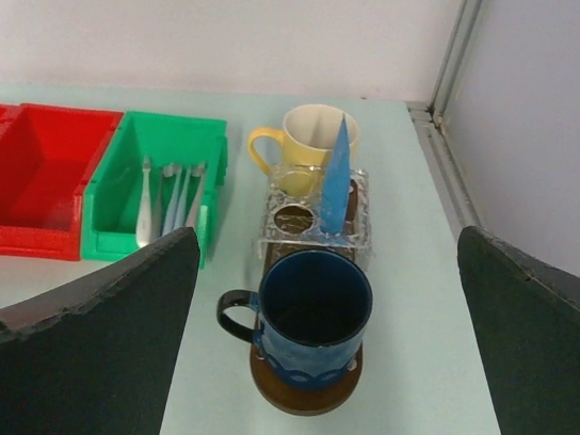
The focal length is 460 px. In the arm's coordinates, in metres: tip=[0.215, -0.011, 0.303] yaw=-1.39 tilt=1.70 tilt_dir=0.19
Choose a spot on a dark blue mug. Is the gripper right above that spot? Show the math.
Dark blue mug: pixel (312, 301)
Spot straight below the gripper: below the image
Offset right in the image ≈ 0.005 m
Offset up in the image ≈ 0.122 m
Image right, in the arm's axes = (cos(yaw), sin(yaw)) = (cos(-1.39), sin(-1.39)) = (0.180, -0.984)
Image up, in the arm's axes = (-sin(yaw), cos(yaw)) = (0.984, 0.180)
Move = offset right * image right + offset up * image up = 0.005 * (0.180, -0.984) + 0.122 * (0.984, 0.180) = (0.121, 0.017) m
New position = tip + move = (0.215, -0.011) + (0.121, 0.017) = (0.336, 0.006) m
Distance to move = sqrt(0.121^2 + 0.017^2) = 0.122 m
Lined up (within 0.02 m)? 0.122 >= 0.02, so no
